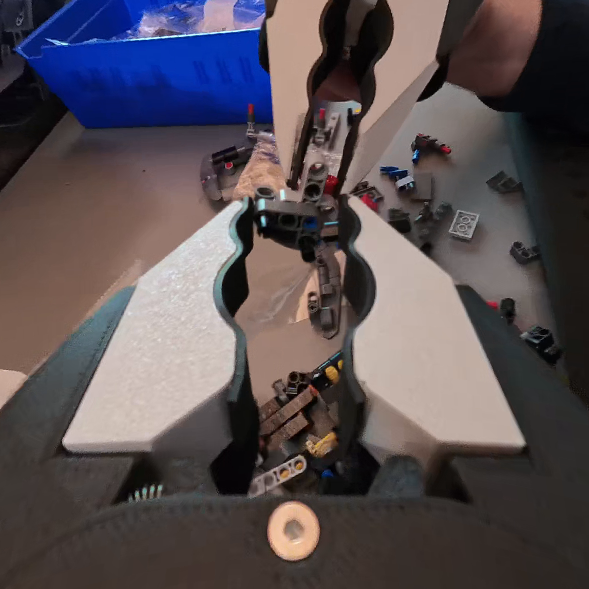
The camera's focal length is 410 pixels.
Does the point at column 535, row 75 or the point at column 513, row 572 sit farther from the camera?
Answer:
The point at column 535, row 75
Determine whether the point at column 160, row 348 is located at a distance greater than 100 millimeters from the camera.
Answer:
No
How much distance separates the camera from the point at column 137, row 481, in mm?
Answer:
Approx. 65 millimeters
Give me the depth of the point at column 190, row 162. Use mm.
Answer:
Approx. 404 millimeters
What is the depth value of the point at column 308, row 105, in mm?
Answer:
Approx. 142 millimeters
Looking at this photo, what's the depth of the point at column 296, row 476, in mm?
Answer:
Approx. 221 millimeters
